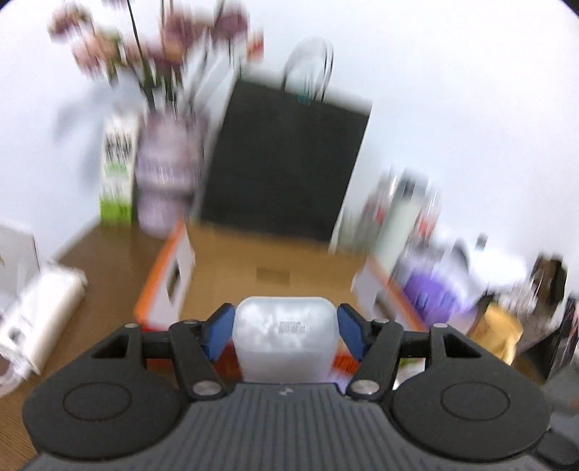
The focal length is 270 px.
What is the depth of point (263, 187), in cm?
47.7
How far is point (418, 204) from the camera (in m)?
0.494
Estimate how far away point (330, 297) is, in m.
0.463
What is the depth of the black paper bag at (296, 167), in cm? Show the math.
Physical span ≈ 25.1 cm
Edge pixels: (214, 144), (349, 183)
Span in pixels = √((349 - 214)² + (183 - 144)²) = 141 px
Distance from the camera = focal length · physical span / span in pixels = 270 · 25.1 / 141 = 48.1 cm
